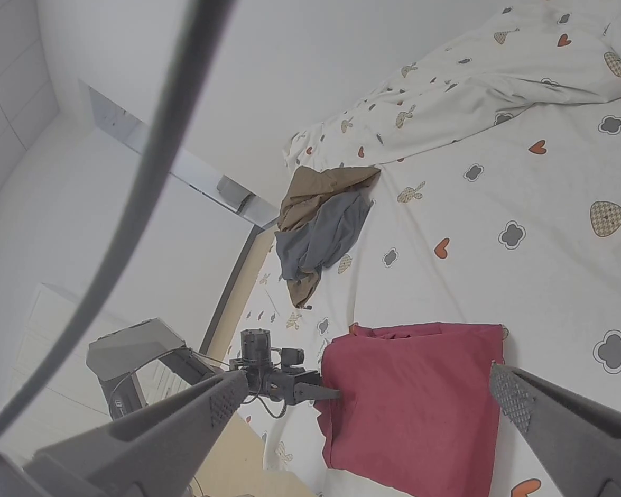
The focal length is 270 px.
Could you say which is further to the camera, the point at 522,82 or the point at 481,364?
the point at 522,82

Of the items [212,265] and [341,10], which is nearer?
[341,10]

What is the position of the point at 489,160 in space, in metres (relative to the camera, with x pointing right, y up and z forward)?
(0.359, 0.183, 0.468)

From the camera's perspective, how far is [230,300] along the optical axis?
331.6 centimetres

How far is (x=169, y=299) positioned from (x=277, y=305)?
2.531m

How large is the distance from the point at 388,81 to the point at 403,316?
3.304ft

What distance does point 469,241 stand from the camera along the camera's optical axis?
0.432 m

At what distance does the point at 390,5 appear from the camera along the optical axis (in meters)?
0.765

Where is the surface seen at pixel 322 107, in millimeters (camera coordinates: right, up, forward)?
(40, 741, 1360)

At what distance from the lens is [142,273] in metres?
2.944

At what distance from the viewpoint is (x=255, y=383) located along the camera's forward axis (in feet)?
1.481

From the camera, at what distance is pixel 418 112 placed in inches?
26.33

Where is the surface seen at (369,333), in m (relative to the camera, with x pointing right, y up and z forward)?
(0.110, -0.166, 0.515)

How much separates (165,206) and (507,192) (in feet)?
11.746

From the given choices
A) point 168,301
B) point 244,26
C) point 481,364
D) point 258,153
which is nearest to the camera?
point 481,364

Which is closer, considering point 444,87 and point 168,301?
point 444,87

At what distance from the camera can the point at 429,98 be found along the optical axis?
2.100ft

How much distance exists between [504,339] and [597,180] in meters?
0.280

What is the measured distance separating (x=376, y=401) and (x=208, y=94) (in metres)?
1.838

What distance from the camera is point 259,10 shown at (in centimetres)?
97.5

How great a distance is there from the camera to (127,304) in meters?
2.773

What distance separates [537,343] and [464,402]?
0.395ft

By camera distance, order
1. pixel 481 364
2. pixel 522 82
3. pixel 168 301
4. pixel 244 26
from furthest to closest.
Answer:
1. pixel 168 301
2. pixel 244 26
3. pixel 522 82
4. pixel 481 364
